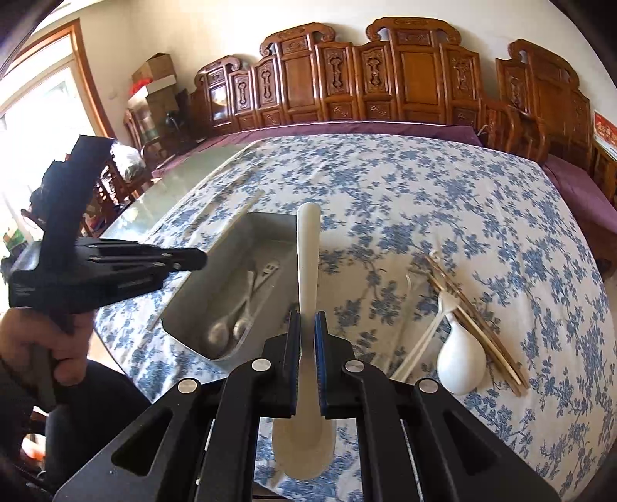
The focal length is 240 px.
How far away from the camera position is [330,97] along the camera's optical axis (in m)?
1.140

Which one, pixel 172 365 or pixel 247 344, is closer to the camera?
pixel 247 344

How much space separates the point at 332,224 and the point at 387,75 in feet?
3.765

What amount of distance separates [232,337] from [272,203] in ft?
0.907

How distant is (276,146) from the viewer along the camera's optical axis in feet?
2.284

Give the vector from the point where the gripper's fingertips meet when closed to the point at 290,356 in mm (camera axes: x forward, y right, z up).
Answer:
(-43, -7, 0)

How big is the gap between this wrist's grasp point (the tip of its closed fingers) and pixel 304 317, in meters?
0.013

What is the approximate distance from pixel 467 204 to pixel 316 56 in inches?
51.15

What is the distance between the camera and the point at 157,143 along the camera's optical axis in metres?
1.414

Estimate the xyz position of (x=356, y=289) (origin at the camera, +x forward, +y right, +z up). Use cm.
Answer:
(27.7, 5.9, -3.4)

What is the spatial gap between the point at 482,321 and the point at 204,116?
214.4 centimetres

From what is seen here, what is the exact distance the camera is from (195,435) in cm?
5.1

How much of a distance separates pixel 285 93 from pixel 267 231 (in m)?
1.338

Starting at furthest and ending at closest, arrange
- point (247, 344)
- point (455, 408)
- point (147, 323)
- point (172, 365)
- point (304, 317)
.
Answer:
1. point (147, 323)
2. point (172, 365)
3. point (247, 344)
4. point (304, 317)
5. point (455, 408)

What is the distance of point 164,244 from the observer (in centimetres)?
44.7

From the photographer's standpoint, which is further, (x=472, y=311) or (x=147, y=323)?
(x=147, y=323)

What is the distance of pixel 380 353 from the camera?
218 millimetres

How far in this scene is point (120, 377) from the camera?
236mm

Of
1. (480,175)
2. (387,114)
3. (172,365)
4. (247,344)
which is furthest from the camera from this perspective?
(387,114)

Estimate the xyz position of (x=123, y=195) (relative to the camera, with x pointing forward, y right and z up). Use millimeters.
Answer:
(1209, -1242, 443)

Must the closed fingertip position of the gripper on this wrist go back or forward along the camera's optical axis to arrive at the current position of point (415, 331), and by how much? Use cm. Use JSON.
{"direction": "forward", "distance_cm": 9.5}

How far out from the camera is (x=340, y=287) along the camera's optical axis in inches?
11.21

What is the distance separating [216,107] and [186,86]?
17.98 inches

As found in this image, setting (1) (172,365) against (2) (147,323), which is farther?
(2) (147,323)

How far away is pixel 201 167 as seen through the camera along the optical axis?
2.476ft

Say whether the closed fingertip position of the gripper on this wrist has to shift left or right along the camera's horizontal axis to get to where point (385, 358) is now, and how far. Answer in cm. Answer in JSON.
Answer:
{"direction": "right", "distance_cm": 7.6}

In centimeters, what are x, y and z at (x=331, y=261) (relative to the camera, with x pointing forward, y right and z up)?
(31.7, 3.2, -0.1)
